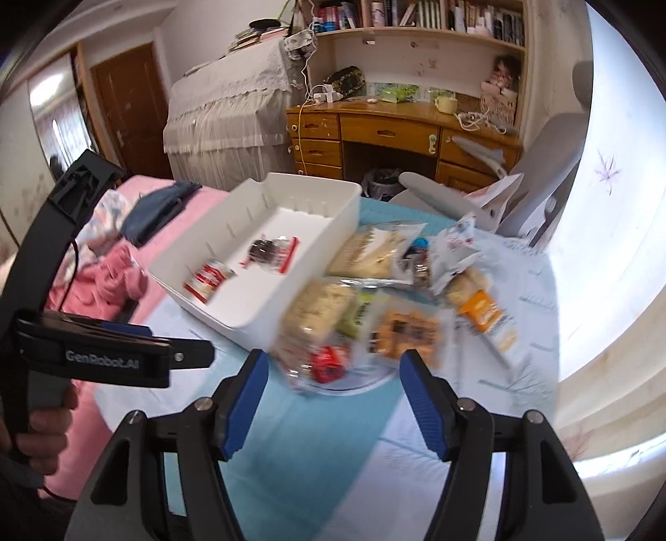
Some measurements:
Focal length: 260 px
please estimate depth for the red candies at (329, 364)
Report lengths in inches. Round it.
11 inches

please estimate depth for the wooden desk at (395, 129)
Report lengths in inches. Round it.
37 inches

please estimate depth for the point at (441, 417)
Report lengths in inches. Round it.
3 inches

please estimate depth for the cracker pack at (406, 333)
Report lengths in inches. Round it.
11 inches

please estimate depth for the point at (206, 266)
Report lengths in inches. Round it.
17 inches

